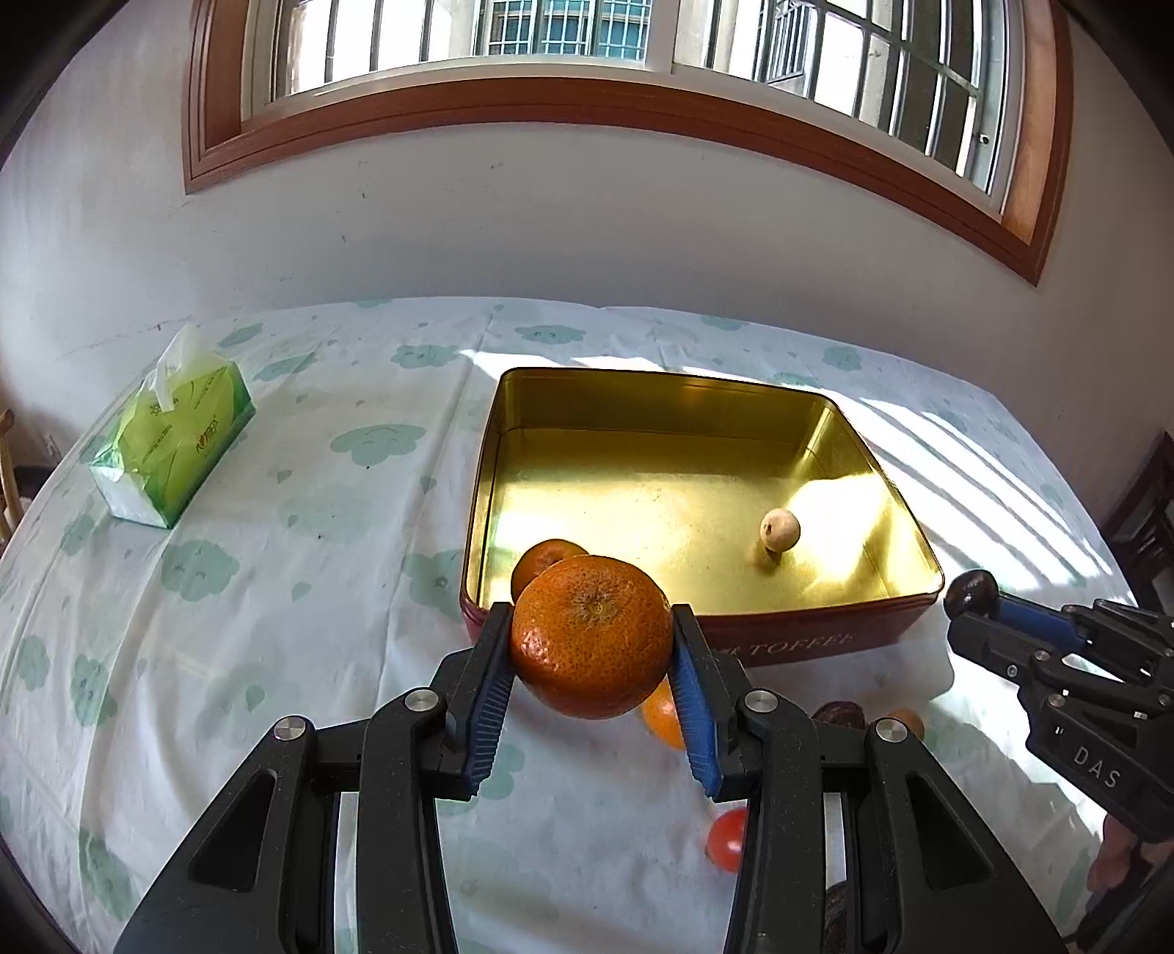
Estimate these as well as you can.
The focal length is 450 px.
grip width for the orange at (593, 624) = 3.8cm
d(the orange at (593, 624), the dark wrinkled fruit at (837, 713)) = 13.8cm
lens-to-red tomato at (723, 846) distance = 12.0cm
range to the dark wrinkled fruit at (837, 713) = 15.6cm
